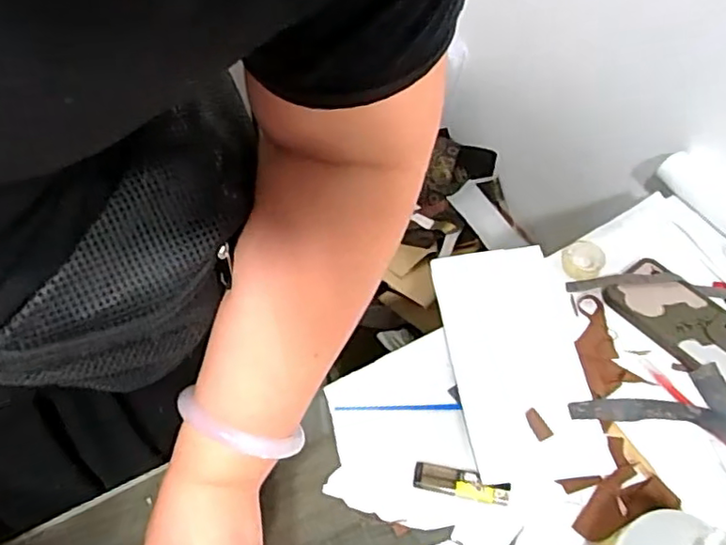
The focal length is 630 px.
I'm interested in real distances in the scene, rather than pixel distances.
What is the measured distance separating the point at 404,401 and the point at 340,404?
2.39 inches

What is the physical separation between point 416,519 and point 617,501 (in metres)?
0.173

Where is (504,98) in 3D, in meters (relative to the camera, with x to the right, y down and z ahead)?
(0.251, -0.308, 1.120)

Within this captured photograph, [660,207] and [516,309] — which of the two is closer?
[516,309]

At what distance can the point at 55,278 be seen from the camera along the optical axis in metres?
0.301

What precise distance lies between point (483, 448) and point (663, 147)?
466 millimetres

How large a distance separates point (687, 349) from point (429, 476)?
28.5 cm

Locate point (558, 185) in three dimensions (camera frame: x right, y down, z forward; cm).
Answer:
(31.0, -13.8, 100.7)

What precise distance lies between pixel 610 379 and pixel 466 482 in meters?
0.173

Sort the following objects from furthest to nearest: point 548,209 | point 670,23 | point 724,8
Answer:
point 548,209 → point 670,23 → point 724,8

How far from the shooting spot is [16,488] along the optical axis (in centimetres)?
45.9

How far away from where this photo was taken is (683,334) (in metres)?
0.627

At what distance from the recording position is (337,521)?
0.529 metres

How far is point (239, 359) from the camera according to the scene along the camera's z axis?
1.214ft

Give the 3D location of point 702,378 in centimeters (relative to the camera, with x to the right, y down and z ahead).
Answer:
(32.0, 10.0, 60.2)

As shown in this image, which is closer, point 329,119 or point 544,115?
point 329,119

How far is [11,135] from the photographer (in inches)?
7.16

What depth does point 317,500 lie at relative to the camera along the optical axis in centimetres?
54.1

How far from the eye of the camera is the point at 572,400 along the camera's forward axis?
0.585m

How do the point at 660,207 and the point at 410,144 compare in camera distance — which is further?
the point at 660,207

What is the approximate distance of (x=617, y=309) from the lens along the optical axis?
646 mm

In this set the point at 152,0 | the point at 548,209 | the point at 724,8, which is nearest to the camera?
the point at 152,0

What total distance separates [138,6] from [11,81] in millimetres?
40
